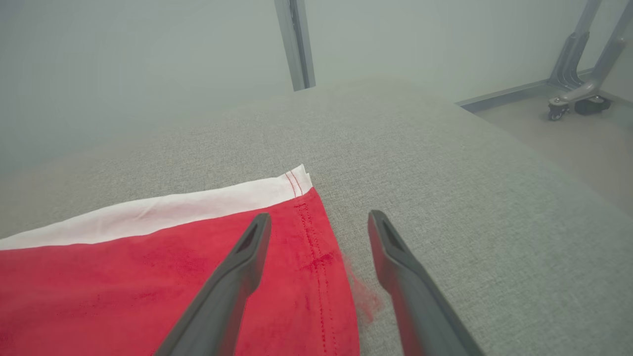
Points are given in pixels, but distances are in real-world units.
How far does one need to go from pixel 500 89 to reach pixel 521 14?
0.240 meters

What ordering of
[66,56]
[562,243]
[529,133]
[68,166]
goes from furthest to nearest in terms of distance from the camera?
1. [529,133]
2. [66,56]
3. [68,166]
4. [562,243]

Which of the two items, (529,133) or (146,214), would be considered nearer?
(146,214)

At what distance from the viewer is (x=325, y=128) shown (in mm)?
241

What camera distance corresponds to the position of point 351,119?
0.247 metres

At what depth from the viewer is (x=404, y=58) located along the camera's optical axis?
0.688m

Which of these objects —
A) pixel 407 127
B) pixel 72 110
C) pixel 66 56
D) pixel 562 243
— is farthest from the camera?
pixel 72 110

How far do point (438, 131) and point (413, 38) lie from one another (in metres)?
0.598

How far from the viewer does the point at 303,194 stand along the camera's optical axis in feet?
0.601

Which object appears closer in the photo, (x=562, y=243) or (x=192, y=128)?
(x=562, y=243)

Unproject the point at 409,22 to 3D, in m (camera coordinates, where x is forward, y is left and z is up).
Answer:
(0.622, -0.245, 0.462)

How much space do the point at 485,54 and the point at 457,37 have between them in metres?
0.135

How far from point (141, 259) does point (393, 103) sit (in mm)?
265

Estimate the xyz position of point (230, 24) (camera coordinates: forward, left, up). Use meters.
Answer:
(0.536, 0.190, 0.392)

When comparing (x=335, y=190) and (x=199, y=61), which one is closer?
(x=335, y=190)

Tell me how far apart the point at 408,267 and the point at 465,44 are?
88.4 cm

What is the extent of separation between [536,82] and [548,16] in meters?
0.232

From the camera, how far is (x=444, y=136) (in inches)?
8.31

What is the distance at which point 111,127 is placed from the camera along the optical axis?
616 millimetres

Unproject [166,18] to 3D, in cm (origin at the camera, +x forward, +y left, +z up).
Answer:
(49.9, 31.4, 38.3)

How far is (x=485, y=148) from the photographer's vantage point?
19.5cm

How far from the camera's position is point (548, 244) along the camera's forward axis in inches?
5.39

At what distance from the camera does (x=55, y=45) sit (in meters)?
0.475
